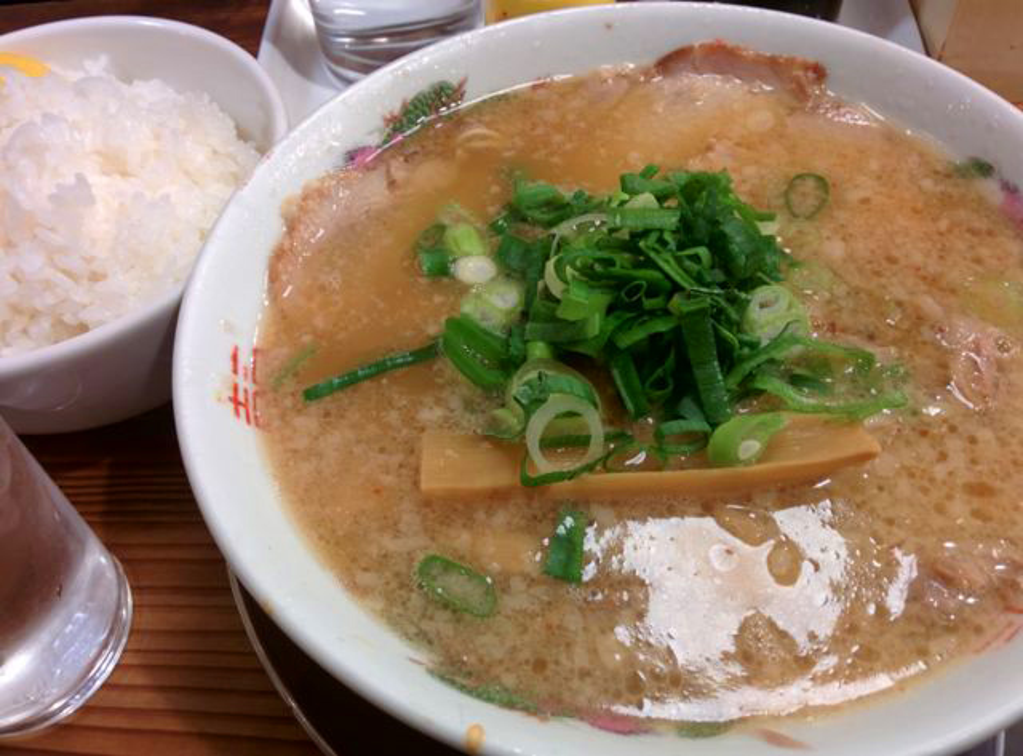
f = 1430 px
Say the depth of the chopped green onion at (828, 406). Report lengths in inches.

11.7

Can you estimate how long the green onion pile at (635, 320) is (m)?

0.124

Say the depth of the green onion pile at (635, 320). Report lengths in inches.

11.7

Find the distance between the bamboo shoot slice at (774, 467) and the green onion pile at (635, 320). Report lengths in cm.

4.2

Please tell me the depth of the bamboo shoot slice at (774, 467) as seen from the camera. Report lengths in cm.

28.7

